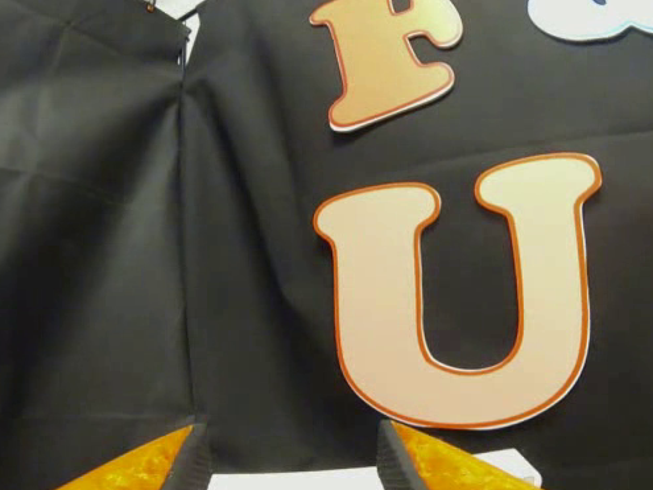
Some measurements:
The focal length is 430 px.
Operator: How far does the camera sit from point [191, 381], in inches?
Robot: approximately 24.0 inches
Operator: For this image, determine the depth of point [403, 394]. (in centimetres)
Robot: approximately 45.7 centimetres
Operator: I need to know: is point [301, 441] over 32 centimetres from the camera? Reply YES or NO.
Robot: YES
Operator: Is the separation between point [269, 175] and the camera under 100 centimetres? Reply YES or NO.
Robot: YES
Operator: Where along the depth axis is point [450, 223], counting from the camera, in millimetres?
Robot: approximately 471 millimetres
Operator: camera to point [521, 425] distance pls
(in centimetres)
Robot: approximately 38.6 centimetres
